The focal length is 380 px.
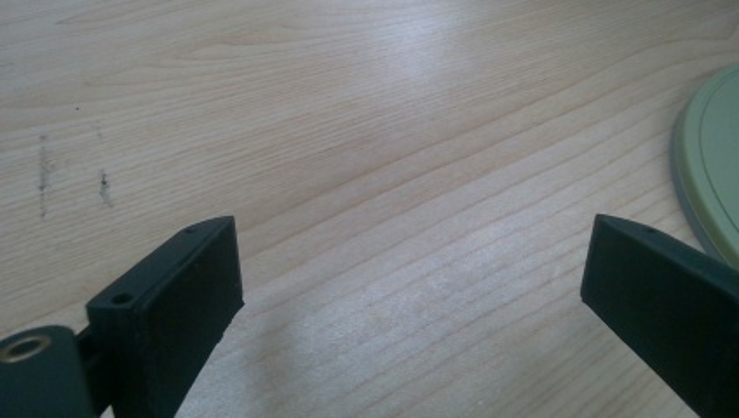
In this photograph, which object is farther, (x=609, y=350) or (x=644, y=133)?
(x=644, y=133)

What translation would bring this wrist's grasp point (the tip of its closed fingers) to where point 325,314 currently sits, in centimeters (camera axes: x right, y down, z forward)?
(-2.3, 2.5, 0.3)

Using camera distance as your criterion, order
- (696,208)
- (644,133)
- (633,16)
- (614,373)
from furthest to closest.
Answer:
1. (633,16)
2. (644,133)
3. (696,208)
4. (614,373)

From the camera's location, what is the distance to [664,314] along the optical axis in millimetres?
62

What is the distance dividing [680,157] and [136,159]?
20.7 centimetres

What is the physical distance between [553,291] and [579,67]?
11.5 cm

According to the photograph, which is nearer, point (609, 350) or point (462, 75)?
point (609, 350)

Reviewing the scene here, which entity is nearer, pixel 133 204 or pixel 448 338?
pixel 448 338

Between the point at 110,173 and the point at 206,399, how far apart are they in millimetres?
94

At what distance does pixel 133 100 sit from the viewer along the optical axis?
0.535ft

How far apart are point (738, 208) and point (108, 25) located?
0.910 feet

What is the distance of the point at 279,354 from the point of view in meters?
0.111

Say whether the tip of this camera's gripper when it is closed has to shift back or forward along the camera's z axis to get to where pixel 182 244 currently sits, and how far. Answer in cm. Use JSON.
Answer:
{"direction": "back", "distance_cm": 3.7}

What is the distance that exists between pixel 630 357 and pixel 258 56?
0.610 ft

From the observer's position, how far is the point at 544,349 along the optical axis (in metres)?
0.111

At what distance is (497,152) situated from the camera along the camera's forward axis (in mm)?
149

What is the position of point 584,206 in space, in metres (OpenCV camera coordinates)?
(0.078, -0.001, 0.137)

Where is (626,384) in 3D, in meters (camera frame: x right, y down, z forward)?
(0.073, 0.050, 0.106)

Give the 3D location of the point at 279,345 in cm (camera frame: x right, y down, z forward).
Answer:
(-2.7, 4.0, 11.2)

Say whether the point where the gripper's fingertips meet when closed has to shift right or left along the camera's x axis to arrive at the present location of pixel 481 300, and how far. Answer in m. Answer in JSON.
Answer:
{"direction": "right", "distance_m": 0.026}

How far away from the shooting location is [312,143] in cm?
15.1

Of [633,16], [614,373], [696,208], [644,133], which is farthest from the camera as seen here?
[633,16]

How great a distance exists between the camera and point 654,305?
6.4 centimetres

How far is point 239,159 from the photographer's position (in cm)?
14.7

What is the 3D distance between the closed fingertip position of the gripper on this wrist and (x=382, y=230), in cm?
1.8

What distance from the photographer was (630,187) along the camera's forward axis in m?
0.141

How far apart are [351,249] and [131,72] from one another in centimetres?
13.6
